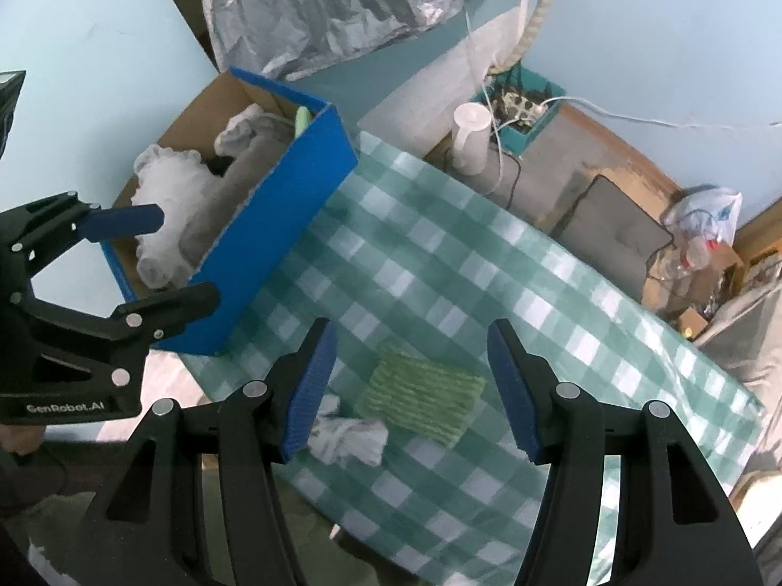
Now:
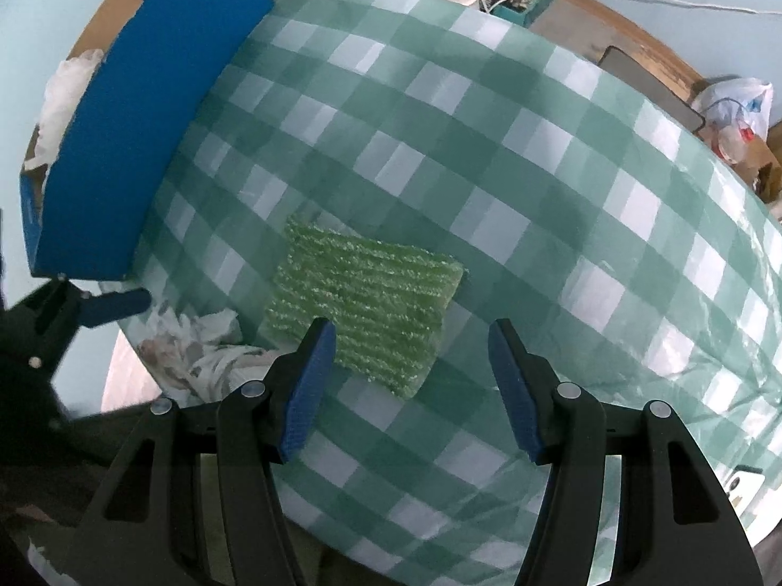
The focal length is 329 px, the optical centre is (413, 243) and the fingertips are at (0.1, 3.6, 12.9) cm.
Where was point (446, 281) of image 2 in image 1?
[476, 387]
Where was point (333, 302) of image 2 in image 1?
[412, 395]
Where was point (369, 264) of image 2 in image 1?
[434, 375]
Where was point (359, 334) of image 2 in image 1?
[425, 413]
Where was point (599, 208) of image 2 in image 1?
[562, 348]
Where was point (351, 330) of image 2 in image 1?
[422, 411]
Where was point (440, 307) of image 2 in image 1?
[473, 400]
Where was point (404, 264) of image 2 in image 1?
[453, 377]
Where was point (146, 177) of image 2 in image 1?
[250, 285]
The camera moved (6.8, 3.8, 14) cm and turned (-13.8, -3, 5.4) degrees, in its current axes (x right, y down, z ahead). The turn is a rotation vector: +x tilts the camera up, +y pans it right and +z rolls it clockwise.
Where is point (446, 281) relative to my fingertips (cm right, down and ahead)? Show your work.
In image 1: (476, 387)
Lens distortion: too large to triangulate
Depth by eye ~ 16.1 cm
Right of the camera = (x - centre x) * depth / focal length = (446 - 413) * 16.1 / 329 = 1.6 cm
Down from the camera = (y - centre y) * depth / focal length = (281 - 243) * 16.1 / 329 = 1.9 cm
Offset = (right, down, depth) - fingertips = (1.6, 1.9, 16.1) - (0.1, 3.6, 12.9) = (1.5, -1.7, 3.2) cm
If I closed now, would that point be between the fingertips? no
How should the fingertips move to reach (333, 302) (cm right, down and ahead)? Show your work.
In image 1: (412, 395)
Lens distortion: small
Without the rotation = (412, 395) rotated by (13.8, 3, -5.4) degrees = (438, 306)
Shift in x = 438 - 333 = 105 px
Pixels from centre = 438 - 413 = 25 px
Depth = (focal length * move right - pixels from centre * move ahead) / shift = (329 * 6.8 - 25 * 14) / 105 = (2237.2 - 350) / 105 = 1887.2 / 105 = 18.0 cm
Right of the camera = (x - centre x) * depth / focal length = (333 - 413) * 18.0 / 329 = -4.4 cm
Down from the camera = (y - centre y) * depth / focal length = (302 - 243) * 18.0 / 329 = 3.2 cm
Offset = (right, down, depth) - fingertips = (-4.4, 3.2, 18.0) - (0.1, 3.6, 12.9) = (-4.5, -0.4, 5.1) cm
If I closed now, would that point be between the fingertips? no
